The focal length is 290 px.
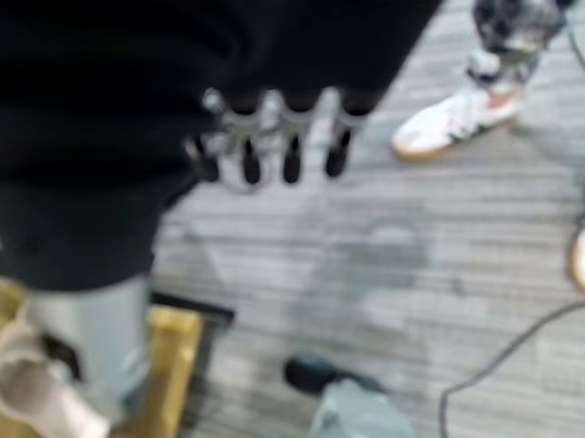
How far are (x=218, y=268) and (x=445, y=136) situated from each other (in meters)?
0.623

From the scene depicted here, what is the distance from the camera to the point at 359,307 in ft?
2.006

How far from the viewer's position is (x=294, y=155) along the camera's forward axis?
0.673 feet

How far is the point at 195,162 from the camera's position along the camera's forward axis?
17.4 centimetres

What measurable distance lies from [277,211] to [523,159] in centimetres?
53.6

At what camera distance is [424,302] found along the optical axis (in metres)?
0.569

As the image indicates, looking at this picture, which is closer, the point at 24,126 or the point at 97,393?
the point at 24,126

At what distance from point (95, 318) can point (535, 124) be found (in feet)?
2.661

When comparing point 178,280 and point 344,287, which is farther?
point 178,280

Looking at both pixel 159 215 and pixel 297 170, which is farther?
pixel 297 170

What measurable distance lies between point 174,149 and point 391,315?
0.564 metres

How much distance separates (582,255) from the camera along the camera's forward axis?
0.478m

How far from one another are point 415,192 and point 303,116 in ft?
1.802

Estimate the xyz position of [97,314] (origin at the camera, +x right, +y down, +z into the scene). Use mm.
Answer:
(-129, 58, 205)

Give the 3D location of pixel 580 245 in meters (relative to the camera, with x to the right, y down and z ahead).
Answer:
(0.513, 0.022, 0.485)

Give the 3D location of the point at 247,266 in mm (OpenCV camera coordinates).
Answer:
(-83, 89, 747)

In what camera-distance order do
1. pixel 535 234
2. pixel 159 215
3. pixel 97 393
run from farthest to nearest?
pixel 535 234 > pixel 97 393 > pixel 159 215

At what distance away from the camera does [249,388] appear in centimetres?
64.4

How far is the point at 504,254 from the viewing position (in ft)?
1.786

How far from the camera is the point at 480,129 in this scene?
58.8 cm

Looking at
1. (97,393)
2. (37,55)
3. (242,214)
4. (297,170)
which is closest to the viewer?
(37,55)

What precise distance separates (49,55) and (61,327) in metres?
0.192

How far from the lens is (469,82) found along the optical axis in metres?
0.561
